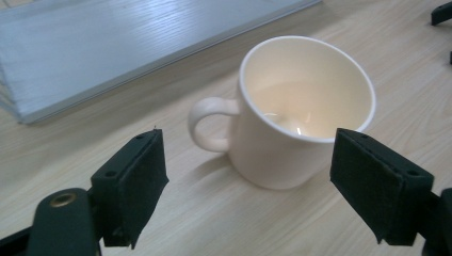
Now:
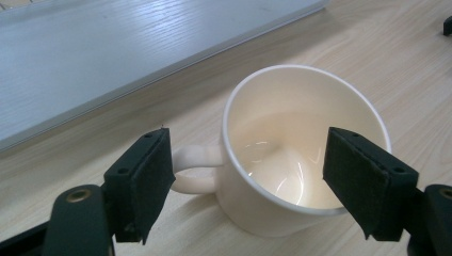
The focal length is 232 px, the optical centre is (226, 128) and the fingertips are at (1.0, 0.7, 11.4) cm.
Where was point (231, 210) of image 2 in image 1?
[244, 168]
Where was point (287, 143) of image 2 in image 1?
[292, 112]
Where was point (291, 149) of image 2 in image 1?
[296, 117]
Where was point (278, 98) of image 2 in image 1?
[283, 69]
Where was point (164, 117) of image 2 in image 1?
[180, 94]
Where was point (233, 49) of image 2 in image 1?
[239, 37]
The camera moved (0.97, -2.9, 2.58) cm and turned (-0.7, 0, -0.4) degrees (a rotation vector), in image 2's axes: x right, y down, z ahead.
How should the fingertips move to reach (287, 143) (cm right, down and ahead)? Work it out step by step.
In image 1: (292, 112)
Lens distortion: small
Corrected for the turn = (292, 112) rotated by (0.7, 0, 0.4) degrees = (292, 110)
Disparity in y = 110 - 143 = -33 px
Pixels from centre = 110 - 128 = -18 px
Depth = (focal length * move down - pixels from centre * move ahead) / disparity = (232 * (-2.9) - (-18) * 2.58) / (-33) = (-672.8 - (-46.44)) / (-33) = -626.36 / (-33) = 19.0 cm
Right of the camera = (x - centre x) * depth / focal length = (287 - 226) * 19.0 / 232 = 5.0 cm
Down from the camera = (y - centre y) * depth / focal length = (143 - 128) * 19.0 / 232 = 1.2 cm
From the fingertips = (right, down, depth) - fingertips = (5.0, 1.2, 19.0) - (1.0, 0.7, 11.4) = (4.0, 0.5, 7.6) cm
Between the fingers? no
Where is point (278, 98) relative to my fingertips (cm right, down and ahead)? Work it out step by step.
In image 1: (283, 69)
Lens distortion: small
Corrected for the turn = (283, 69) rotated by (0.7, 0, 0.4) degrees = (284, 66)
Disparity in y = 66 - 98 = -32 px
Pixels from centre = 66 - 128 = -62 px
Depth = (focal length * move down - pixels from centre * move ahead) / disparity = (232 * (-2.9) - (-62) * 2.58) / (-32) = (-672.8 - (-159.96)) / (-32) = -512.84 / (-32) = 16.0 cm
Right of the camera = (x - centre x) * depth / focal length = (278 - 226) * 16.0 / 232 = 3.6 cm
Down from the camera = (y - centre y) * depth / focal length = (98 - 128) * 16.0 / 232 = -2.1 cm
From the fingertips = (right, down, depth) - fingertips = (3.6, -2.1, 16.0) - (1.0, 0.7, 11.4) = (2.6, -2.8, 4.6) cm
Between the fingers? no
